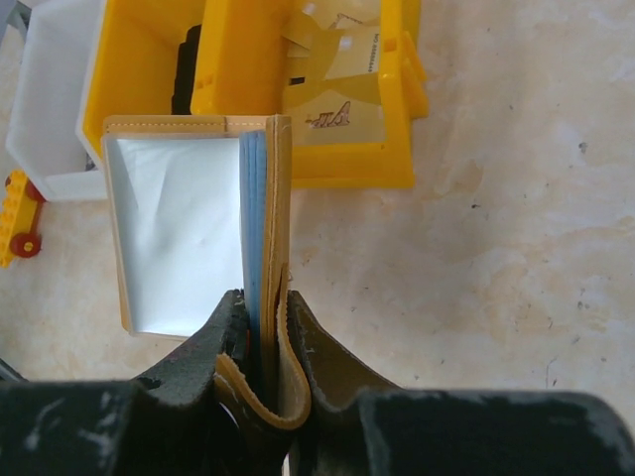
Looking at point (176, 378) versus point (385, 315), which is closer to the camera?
point (176, 378)

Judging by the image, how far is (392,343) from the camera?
0.263 metres

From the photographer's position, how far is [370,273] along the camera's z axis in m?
0.277

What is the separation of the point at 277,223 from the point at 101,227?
1.204 feet

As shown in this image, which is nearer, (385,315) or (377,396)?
(377,396)

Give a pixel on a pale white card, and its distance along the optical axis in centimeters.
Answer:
[180, 233], 17.6 centimeters

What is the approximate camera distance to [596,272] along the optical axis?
226mm

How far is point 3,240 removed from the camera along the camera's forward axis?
0.434 m

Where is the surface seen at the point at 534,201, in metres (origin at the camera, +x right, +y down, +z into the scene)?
(0.117, -0.020, 0.244)

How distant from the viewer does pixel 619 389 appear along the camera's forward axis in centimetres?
21.4

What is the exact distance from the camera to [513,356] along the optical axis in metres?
0.235

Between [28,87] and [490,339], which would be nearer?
[490,339]

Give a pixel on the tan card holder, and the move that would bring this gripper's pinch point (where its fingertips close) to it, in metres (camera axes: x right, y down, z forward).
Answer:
(282,188), offset (0.010, -0.033, -0.050)

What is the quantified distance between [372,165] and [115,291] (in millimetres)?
270

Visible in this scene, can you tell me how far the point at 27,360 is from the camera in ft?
1.390

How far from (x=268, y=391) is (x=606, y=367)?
0.189 m

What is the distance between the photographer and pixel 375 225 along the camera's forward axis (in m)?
0.281

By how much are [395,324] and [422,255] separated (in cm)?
4.5

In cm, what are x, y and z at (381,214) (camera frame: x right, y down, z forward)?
(4.0, -1.5, 28.1)
